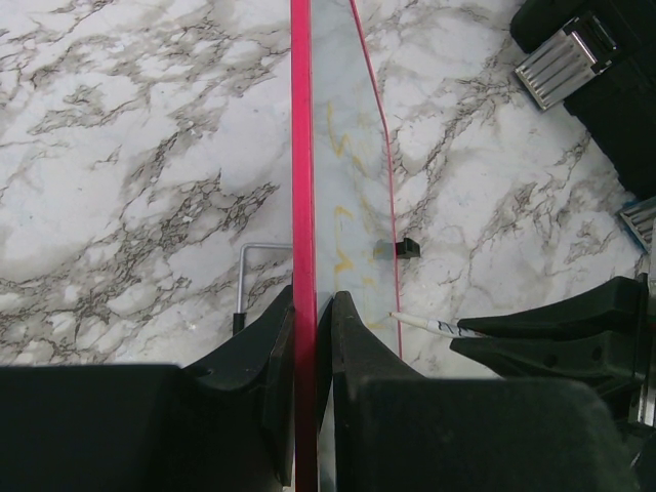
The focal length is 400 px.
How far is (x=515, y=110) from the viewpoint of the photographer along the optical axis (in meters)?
0.49

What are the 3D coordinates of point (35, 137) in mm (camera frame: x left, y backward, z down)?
(259, -348, -99)

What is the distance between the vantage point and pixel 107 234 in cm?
34.8

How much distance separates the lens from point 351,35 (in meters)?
0.23

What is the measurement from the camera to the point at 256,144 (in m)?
0.40

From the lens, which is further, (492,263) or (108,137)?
(492,263)

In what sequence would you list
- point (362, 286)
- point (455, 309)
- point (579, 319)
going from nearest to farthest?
point (362, 286)
point (579, 319)
point (455, 309)

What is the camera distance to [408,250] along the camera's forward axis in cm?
38.2

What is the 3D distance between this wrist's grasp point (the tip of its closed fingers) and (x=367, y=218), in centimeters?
10.1

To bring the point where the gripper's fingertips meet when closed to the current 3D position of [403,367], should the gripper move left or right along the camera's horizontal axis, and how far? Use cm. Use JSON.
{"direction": "right", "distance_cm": 2.1}

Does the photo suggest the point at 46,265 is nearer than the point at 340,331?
No

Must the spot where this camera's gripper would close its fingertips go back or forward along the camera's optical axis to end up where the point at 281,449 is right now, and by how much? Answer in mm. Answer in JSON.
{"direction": "back", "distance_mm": 55}

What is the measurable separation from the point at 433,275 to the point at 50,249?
0.35 meters

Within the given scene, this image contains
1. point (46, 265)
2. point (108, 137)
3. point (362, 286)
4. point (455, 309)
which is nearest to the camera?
point (362, 286)

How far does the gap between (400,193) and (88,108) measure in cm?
31.1

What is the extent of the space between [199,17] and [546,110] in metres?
0.42

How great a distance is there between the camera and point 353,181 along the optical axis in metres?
0.20

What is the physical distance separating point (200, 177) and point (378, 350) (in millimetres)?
330

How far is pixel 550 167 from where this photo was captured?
19.21 inches

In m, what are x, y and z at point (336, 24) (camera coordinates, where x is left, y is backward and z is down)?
(-0.003, -0.190, -0.108)

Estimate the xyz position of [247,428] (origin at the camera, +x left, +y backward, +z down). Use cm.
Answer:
(1.2, -5.9, 2.6)

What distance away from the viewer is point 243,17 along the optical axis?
1.382 ft

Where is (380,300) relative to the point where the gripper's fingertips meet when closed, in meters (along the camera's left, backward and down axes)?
(-0.039, -0.116, 0.014)

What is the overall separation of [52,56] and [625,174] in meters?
0.65

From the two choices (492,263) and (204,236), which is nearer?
(204,236)

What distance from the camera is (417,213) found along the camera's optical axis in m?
0.43

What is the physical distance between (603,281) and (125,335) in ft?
1.70
